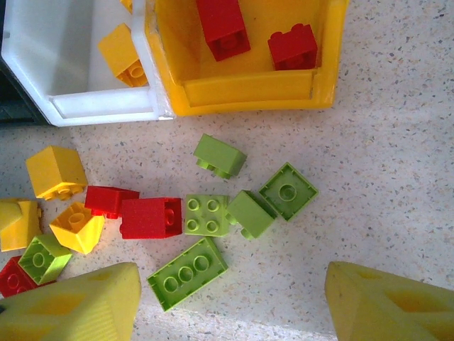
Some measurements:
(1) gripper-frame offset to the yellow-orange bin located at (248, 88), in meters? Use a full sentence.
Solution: The hand-frame displacement from the fingertips to the yellow-orange bin located at (248, 88) is 0.013 m right, 0.039 m up and 0.135 m forward.
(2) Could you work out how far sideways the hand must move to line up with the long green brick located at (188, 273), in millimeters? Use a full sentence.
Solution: The off-center distance of the long green brick located at (188, 273) from the gripper centerline is 34 mm left.
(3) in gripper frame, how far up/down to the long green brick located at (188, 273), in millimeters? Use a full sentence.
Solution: The up/down move of the end effector in its own frame that lines it up with the long green brick located at (188, 273) is 101 mm down.
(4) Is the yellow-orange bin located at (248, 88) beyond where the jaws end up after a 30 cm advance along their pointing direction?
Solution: No.
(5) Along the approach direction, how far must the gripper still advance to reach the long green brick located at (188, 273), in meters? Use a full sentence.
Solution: Ignoring sideways offset, the long green brick located at (188, 273) is ahead of the fingertips along the gripper's pointing direction by 0.099 m.
